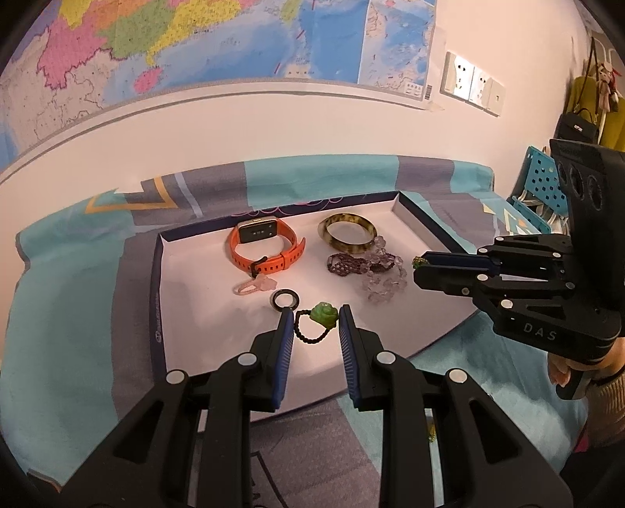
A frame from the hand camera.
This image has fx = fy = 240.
> Relative to the surface at 494,348, how far back does the surface at 389,163 sit (inches)?
7.8
> The surface at 135,122 and the surface at 411,74: how much farther off is the second one (inches)?
3.4
> distance the surface at 222,254 and the surface at 358,329
Measure in inches.
6.8
